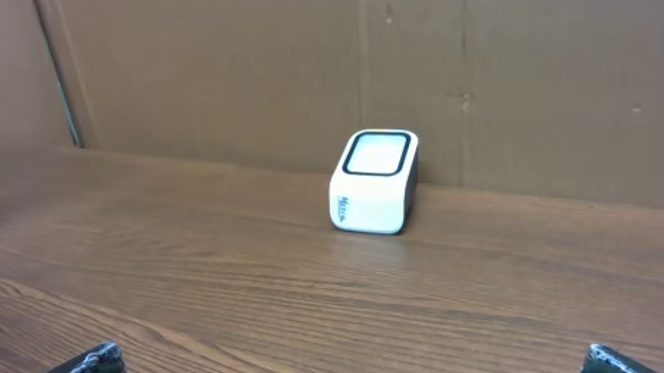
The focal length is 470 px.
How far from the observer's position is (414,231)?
538mm

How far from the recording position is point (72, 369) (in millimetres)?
80

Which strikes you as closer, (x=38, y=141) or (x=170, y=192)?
(x=170, y=192)

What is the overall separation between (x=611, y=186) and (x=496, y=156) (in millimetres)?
142

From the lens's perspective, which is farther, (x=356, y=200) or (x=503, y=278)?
(x=356, y=200)

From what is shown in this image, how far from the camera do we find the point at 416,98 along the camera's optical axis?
0.637 m

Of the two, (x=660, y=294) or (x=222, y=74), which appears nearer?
(x=660, y=294)

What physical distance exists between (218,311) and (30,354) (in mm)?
156

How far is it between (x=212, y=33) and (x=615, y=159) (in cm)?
61.9

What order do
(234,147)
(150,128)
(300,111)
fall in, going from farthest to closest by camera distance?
(150,128) > (234,147) > (300,111)

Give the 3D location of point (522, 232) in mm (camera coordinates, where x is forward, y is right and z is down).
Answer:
(512, 213, 52)

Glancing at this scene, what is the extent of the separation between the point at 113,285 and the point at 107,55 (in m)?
0.611

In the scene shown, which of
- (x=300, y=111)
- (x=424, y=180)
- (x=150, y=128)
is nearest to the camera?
(x=424, y=180)

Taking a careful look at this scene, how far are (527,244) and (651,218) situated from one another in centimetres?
15.8

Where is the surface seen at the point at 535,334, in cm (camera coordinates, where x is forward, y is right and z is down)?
(36.1, 16.2, 11.8)

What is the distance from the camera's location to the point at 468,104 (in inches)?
23.84

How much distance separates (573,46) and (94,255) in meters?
0.605

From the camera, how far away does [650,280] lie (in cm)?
41.0

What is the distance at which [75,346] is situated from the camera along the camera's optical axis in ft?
1.323

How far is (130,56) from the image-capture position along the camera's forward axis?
2.954 feet

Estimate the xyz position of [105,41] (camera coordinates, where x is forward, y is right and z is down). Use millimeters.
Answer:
(921, -435, -280)

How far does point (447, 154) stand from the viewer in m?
0.643

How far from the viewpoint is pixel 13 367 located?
386 mm
